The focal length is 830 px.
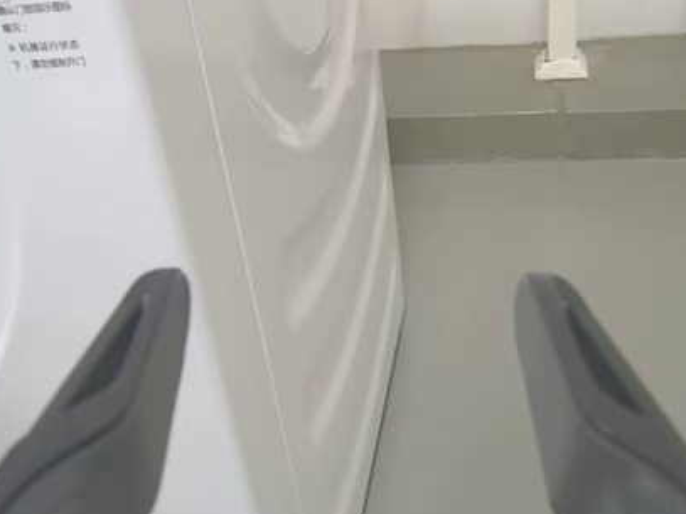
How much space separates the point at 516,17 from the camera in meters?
1.228

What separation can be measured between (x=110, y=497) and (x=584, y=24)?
4.261 feet

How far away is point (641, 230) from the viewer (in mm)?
968

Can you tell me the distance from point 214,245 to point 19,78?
105 millimetres

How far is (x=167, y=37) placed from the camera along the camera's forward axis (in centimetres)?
31.1

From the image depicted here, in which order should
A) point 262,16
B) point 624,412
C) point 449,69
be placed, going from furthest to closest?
point 449,69, point 262,16, point 624,412

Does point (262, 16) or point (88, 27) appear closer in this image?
point (88, 27)

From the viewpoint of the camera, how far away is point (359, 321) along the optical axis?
65.8 cm

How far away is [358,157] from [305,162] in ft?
0.531

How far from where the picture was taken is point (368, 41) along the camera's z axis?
0.693 metres

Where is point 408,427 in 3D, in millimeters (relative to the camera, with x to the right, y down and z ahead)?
(58, 154, 756)

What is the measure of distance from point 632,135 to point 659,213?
14.5 cm

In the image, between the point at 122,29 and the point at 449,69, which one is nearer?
the point at 122,29

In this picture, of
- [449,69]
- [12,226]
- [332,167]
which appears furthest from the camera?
[449,69]

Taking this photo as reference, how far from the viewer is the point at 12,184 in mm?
331

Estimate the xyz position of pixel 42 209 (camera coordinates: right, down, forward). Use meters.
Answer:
(-0.122, -0.019, 0.332)

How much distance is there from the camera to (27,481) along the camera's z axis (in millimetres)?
76

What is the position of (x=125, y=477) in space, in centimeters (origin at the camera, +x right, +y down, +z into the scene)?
(-2.2, 2.2, 8.3)

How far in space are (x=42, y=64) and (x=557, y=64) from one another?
998 millimetres

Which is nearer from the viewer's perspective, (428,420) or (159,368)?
(159,368)

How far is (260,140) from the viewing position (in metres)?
0.412

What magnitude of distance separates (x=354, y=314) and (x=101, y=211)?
340 mm

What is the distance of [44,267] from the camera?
0.349 metres
